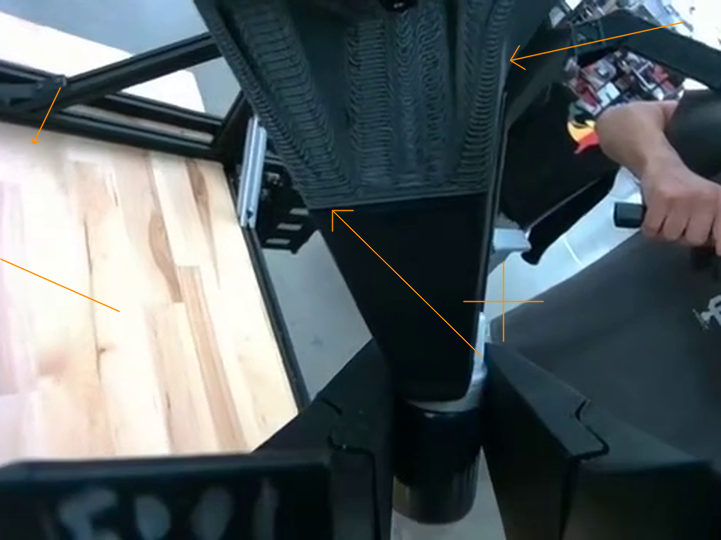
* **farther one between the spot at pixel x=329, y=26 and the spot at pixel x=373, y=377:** the spot at pixel x=373, y=377
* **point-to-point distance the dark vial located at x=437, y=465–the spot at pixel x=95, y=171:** 58.6 cm
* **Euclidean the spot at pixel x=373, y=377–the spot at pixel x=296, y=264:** 183.6 cm
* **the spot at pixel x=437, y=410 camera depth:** 8.5 cm
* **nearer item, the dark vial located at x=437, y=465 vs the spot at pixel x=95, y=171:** the dark vial located at x=437, y=465
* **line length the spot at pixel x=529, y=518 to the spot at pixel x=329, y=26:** 7.6 cm
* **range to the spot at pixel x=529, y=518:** 7.5 cm
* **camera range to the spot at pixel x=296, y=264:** 190.2 cm
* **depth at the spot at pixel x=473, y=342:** 7.6 cm
